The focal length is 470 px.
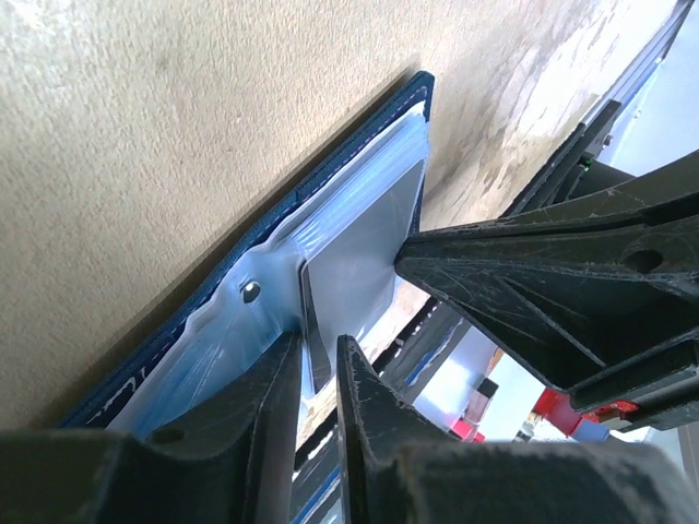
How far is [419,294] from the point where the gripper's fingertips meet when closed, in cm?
12.9

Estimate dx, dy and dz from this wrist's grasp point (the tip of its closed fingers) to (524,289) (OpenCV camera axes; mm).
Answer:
(71, -16, 17)

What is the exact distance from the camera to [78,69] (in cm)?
6.6

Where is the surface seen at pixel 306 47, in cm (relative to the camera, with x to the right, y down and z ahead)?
(-0.9, -4.6, 10.0)

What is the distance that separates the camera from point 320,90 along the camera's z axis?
110mm

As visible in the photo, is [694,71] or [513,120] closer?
[513,120]

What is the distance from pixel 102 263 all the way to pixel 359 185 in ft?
0.227

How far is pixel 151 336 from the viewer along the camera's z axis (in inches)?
4.11

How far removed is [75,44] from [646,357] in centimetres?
16.9

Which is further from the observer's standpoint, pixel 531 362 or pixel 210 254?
pixel 531 362

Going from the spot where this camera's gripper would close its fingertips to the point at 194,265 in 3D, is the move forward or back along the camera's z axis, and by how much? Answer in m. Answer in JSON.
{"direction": "back", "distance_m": 0.042}

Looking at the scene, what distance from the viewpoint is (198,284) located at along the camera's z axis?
0.362ft

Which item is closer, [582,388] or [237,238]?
[237,238]

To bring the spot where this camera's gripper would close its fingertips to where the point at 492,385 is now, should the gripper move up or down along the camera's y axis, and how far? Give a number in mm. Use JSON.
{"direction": "down", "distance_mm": 180}

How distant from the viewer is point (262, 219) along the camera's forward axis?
11.5 cm

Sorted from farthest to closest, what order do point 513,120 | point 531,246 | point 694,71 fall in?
point 694,71 → point 513,120 → point 531,246

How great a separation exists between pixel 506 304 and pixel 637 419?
5.8 centimetres

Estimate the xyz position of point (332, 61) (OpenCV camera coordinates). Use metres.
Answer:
(-0.004, -0.046, 0.109)

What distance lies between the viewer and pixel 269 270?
120 millimetres

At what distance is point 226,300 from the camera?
113mm

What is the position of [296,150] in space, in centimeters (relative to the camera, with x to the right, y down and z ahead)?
(-1.3, -2.7, 11.5)

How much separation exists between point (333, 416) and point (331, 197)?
6.21 inches

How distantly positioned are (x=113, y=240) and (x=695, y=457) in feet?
2.766

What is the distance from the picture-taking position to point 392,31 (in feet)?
0.397

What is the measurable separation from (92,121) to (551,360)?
0.166 metres

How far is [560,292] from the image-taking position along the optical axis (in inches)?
6.32

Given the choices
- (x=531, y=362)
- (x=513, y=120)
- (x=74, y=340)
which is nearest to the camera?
(x=74, y=340)
